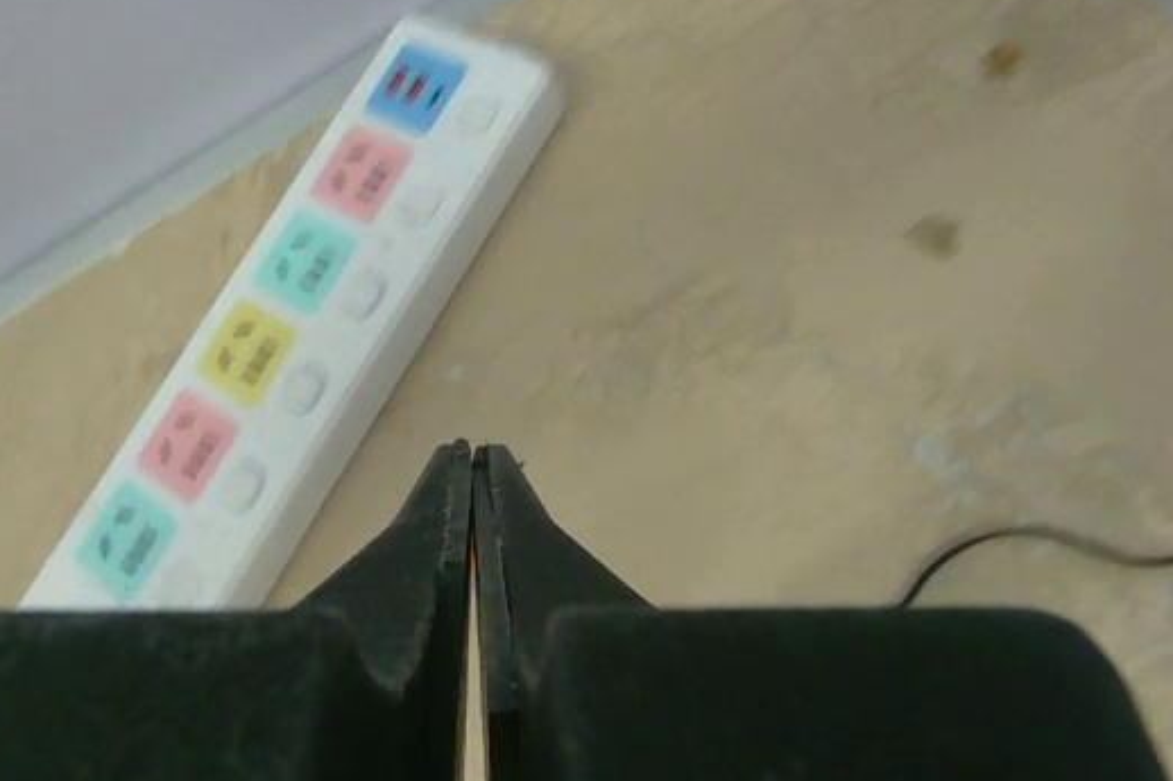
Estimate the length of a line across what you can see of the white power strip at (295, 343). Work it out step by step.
True span ≈ 8.0 cm
Edge pixels: (219, 294), (383, 400)
Span in the image = √((383 - 219)² + (400 - 294)²) = 195 px
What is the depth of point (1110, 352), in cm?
31.2
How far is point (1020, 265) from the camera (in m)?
0.331
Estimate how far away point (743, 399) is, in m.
0.345
